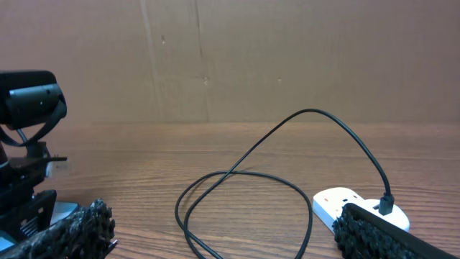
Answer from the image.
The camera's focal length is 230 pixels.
<question>For alignment with the thin black charger connector near (387, 200), what lateral step should the arm take, in cm?</question>
<answer>Right by 16.0 cm.</answer>
<question>Tell me whether the jaws would still fall short of the thin black charger connector near (387, 200) once pushed 6 cm along their axis.</question>
<answer>Yes.</answer>
<question>The gripper needs to line up with the white power strip; what side-to-side move does that take, in cm?</question>
<answer>Right by 14.1 cm.</answer>
<question>Teleop check — nudging the hand 30 cm forward, would it still be short of the white power strip?</question>
<answer>No.</answer>
